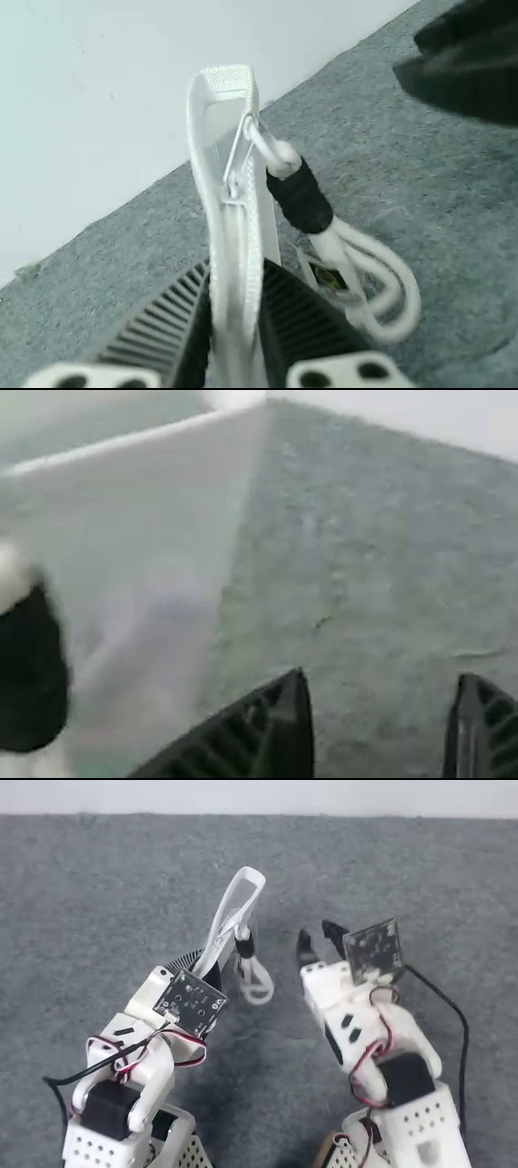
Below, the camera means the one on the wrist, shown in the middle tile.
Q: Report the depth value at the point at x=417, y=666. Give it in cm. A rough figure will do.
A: 40 cm
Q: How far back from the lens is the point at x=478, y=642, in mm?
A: 402 mm
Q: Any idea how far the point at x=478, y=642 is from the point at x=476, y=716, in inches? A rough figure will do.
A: 11 in
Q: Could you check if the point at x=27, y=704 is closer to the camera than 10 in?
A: Yes
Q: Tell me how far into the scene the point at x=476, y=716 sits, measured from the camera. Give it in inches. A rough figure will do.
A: 5 in
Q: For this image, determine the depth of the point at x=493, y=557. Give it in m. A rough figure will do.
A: 0.44 m
